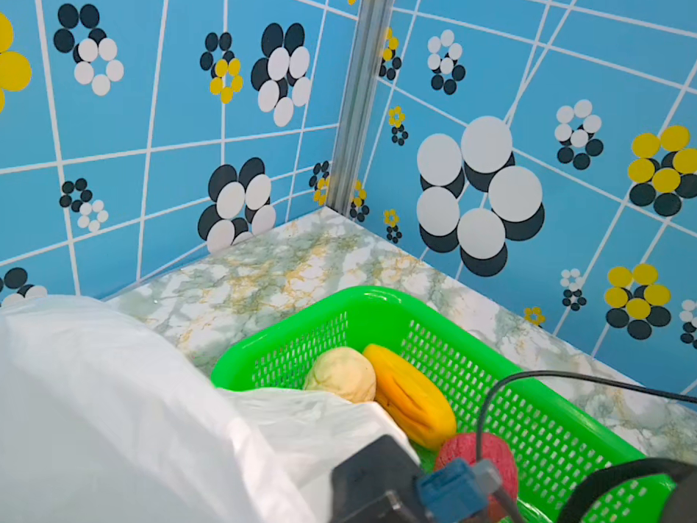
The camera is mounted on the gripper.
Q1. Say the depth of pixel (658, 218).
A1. Roughly 0.666 m from the viewpoint.

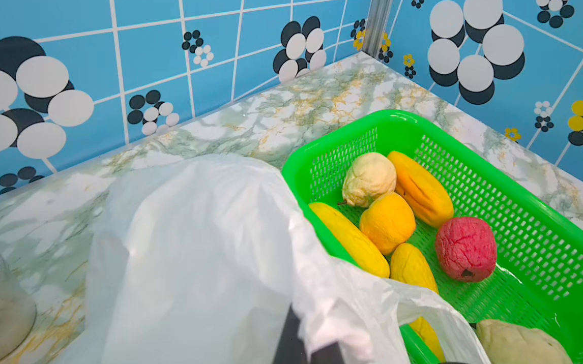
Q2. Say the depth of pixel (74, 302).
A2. Roughly 0.401 m from the viewpoint.

